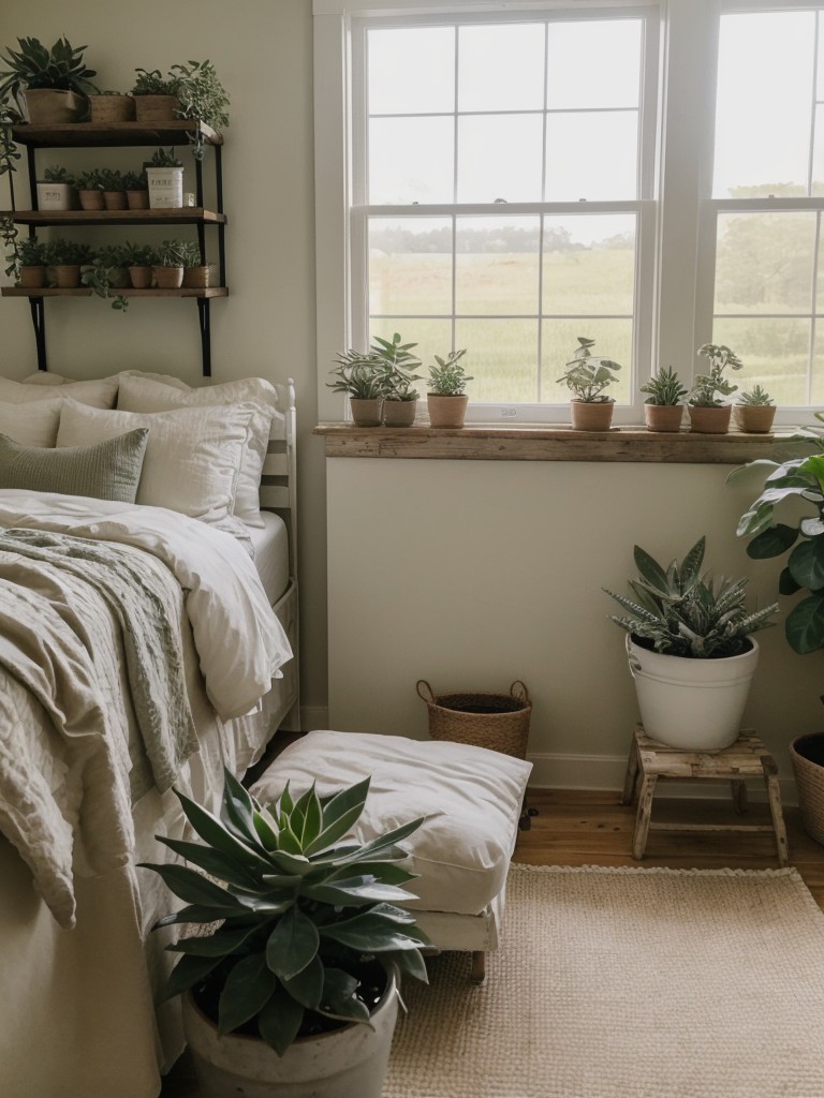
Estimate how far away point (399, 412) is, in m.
3.314
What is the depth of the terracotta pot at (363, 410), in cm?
331.4
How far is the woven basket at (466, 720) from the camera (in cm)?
313.9
